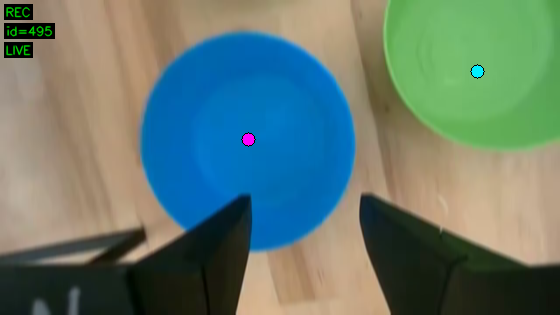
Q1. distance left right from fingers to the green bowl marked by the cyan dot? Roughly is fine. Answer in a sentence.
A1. The lateral move that lines the hand up with the green bowl marked by the cyan dot is 112 millimeters right.

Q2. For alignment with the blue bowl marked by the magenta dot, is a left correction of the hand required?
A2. yes

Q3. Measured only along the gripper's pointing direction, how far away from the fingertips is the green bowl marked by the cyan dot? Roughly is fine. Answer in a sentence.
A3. For the fingertips to be even with the green bowl marked by the cyan dot, the arm must advance 88 millimeters.

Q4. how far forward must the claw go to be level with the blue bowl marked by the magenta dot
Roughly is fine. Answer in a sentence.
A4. The axial distance from the jaws to the blue bowl marked by the magenta dot is 94 millimeters.

